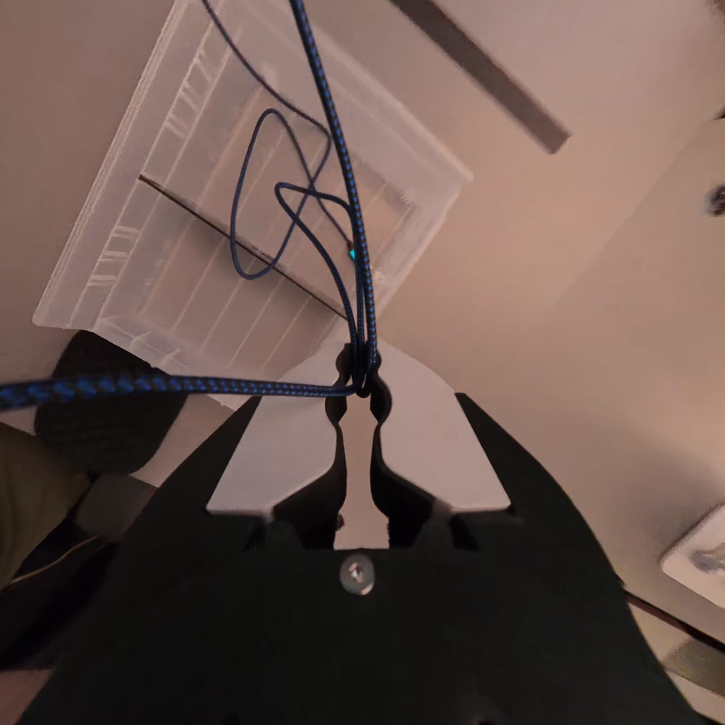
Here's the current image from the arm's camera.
Identify whichever of point (169,687) and point (267,413) lies farther from the camera.
A) point (267,413) B) point (169,687)
A)
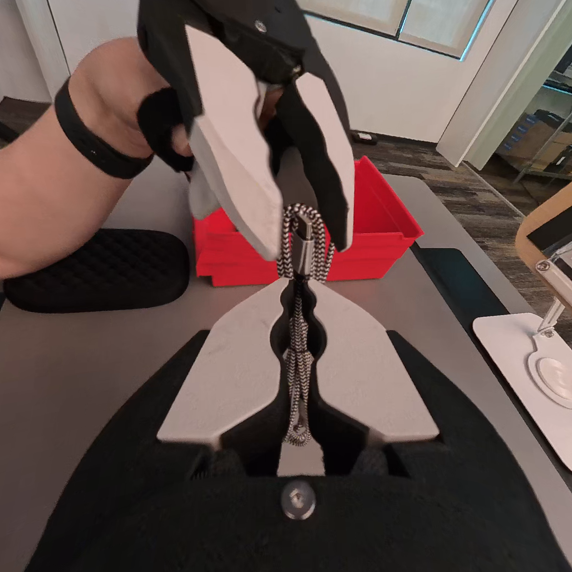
Identify whichever of point (327,283) and point (404,124) lies farther from the camera.
A) point (327,283) B) point (404,124)
B)
